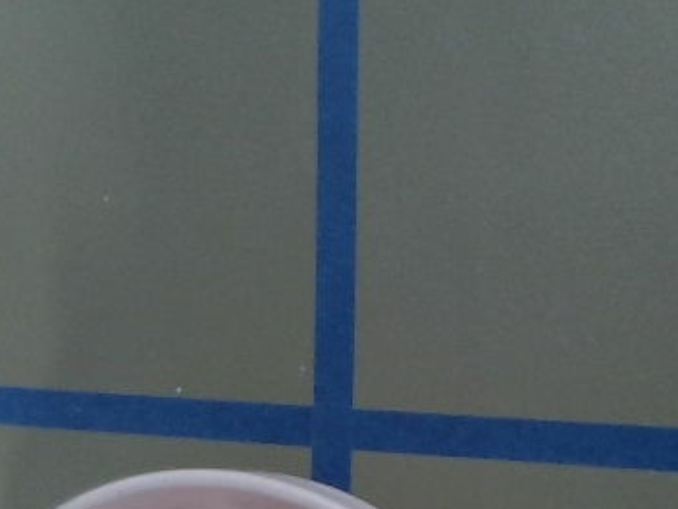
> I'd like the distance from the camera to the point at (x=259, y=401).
About 8.5 in
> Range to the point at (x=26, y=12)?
About 9.4 in
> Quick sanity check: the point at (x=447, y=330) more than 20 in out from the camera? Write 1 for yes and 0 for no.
0
